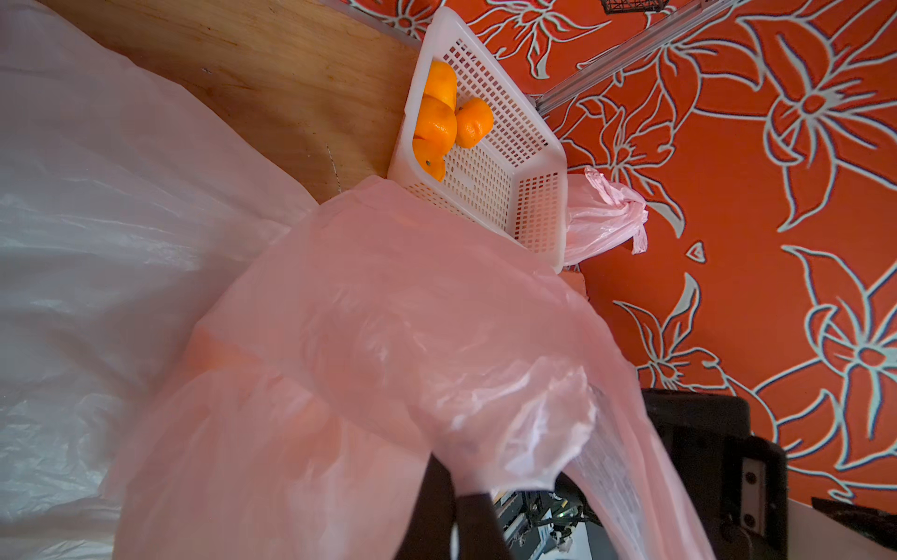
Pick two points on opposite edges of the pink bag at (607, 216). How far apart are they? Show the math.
Physical span ≈ 14.5 cm
Edges: (568, 215), (647, 218)
Span in the image = √((647 - 568)² + (218 - 215)²) = 79 px
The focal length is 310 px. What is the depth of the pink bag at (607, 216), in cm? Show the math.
Distance = focal length × physical span / span in the image = 310 × 14.5 / 79 = 56.9 cm
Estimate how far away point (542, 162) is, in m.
0.64
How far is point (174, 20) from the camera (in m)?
0.30
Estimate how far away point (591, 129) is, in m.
0.81
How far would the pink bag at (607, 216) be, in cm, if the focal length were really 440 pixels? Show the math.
Distance = focal length × physical span / span in the image = 440 × 14.5 / 79 = 80.8 cm
